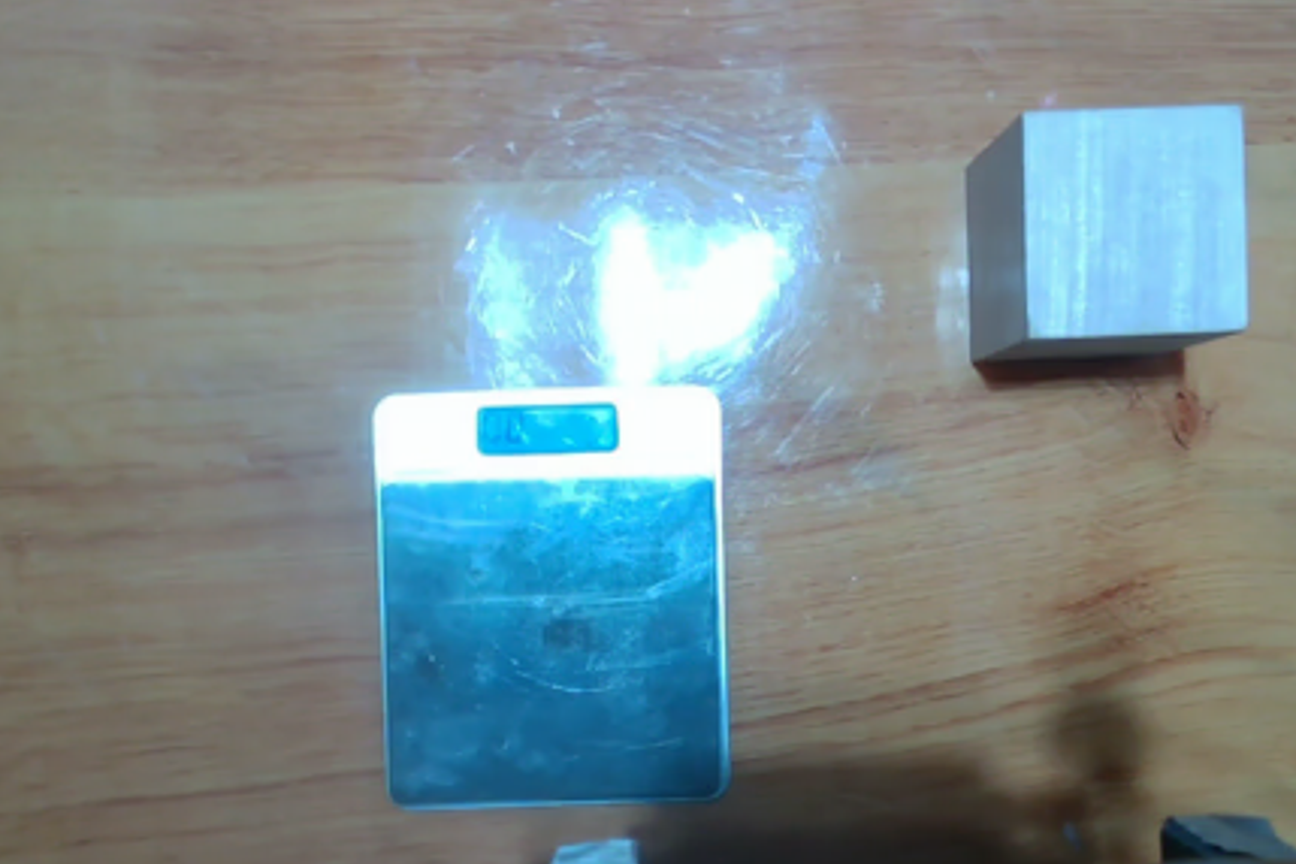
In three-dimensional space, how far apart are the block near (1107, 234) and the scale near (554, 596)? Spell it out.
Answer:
Nineteen centimetres
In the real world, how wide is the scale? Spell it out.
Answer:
Ten centimetres
